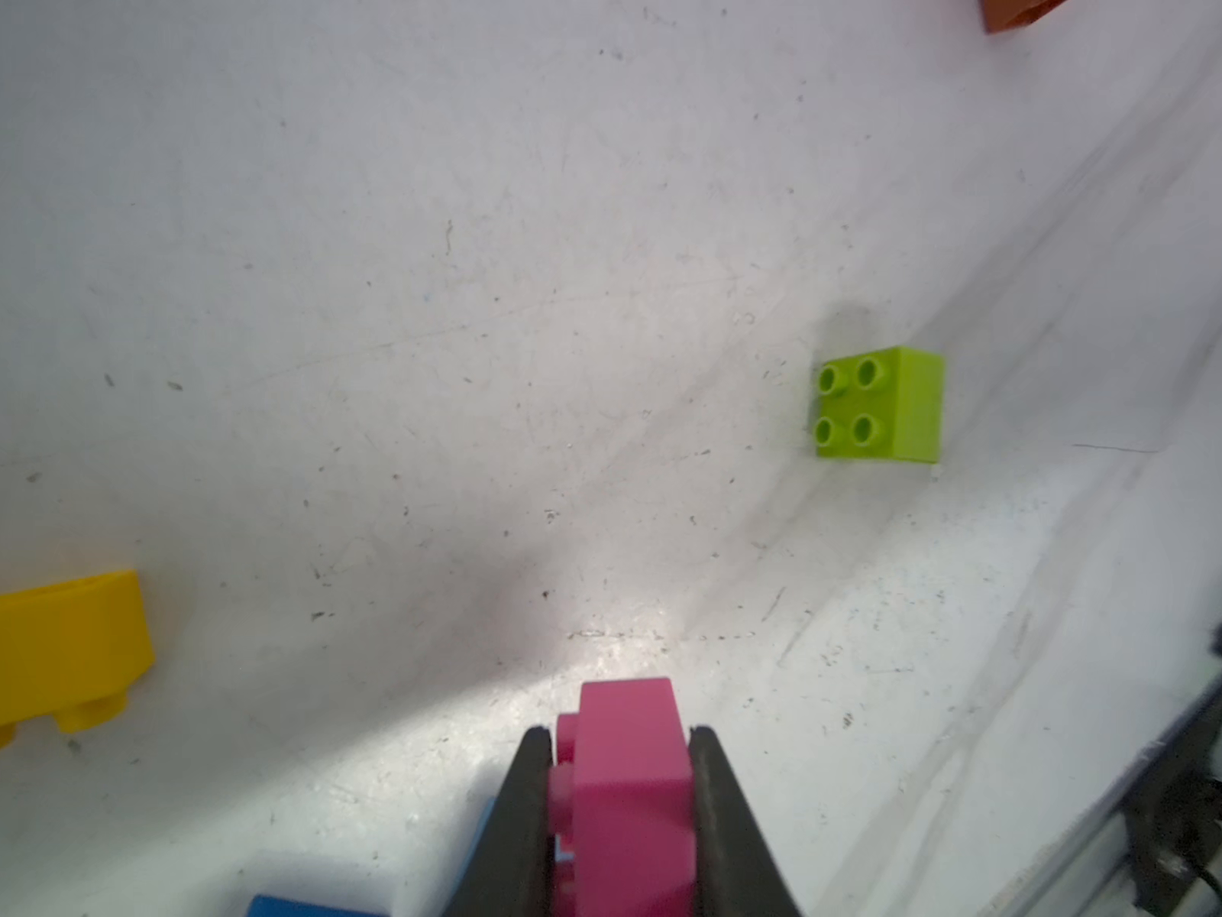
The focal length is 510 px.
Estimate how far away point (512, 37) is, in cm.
13.0
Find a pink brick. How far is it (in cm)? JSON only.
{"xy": [626, 795], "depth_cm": 8.0}
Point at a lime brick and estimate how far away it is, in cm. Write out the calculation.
Location: (881, 405)
Edge pixels: (875, 460), (881, 350)
Size in pixels = sqrt((881 - 875)^2 + (460 - 350)^2) = 110 px
Actual size: about 3.1 cm
Depth = focal length * actual size / size in pixels = 510 * 3.1 / 110 = 14.4 cm
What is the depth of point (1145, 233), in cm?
26.0
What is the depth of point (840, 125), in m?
0.17
